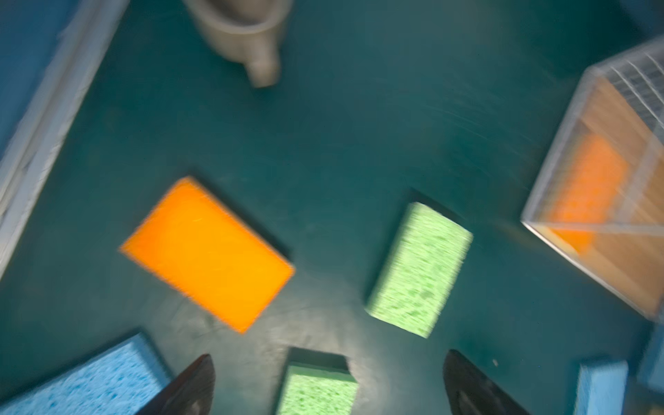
Q: Suppose a tracker confused the two and placed the light blue sponge at [114, 384] at the green sponge at [420, 270]'s location. In the image, is its error toward the left or right?
a: left
b: right
A: b
Q: Suppose a detector swapped the horizontal pixel positions of the orange sponge at [192, 244] and the green sponge at [420, 270], with x growing rightward. Would the x-value it gives the green sponge at [420, 270] be too large or too small?
a: too large
b: too small
A: b
